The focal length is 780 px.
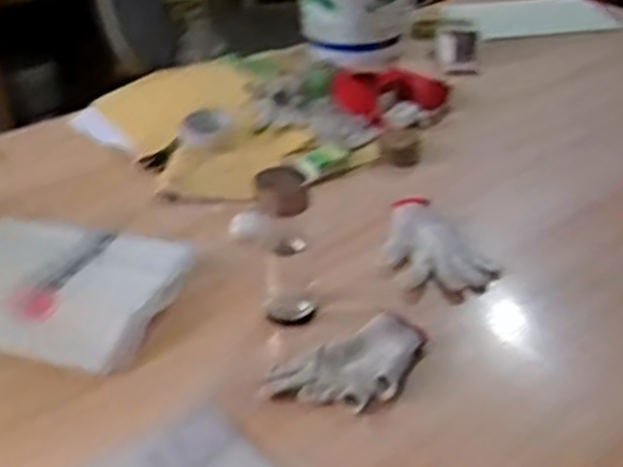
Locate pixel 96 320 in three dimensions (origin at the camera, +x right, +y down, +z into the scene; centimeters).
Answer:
(-25.5, 10.3, 93.8)

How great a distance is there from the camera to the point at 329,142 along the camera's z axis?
4.222ft

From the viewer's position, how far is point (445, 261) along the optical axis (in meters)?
1.010

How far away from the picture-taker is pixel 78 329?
93.1 cm

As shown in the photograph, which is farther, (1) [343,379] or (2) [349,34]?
(2) [349,34]

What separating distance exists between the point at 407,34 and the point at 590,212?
56.1 centimetres

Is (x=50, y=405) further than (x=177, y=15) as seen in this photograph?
No

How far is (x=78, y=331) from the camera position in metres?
0.928

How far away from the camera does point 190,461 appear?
2.468 ft

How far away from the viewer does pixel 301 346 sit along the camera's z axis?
913 mm

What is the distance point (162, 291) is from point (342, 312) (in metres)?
0.222

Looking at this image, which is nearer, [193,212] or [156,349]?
[156,349]

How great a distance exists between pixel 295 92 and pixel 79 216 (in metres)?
0.474

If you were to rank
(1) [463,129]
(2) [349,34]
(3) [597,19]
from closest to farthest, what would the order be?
(1) [463,129] → (2) [349,34] → (3) [597,19]

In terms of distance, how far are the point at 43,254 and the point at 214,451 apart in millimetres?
419

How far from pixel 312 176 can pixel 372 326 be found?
0.413 metres

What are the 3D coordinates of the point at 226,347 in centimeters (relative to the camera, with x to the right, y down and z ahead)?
(-9.8, 13.2, 91.0)

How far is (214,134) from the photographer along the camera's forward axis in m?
1.280

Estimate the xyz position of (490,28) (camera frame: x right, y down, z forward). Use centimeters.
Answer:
(41.3, -47.2, 179.4)

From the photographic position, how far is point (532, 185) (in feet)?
4.475

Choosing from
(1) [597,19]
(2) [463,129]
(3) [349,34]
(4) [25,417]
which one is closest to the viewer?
(4) [25,417]

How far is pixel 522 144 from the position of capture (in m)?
1.385

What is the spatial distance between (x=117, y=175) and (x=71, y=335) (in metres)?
0.377
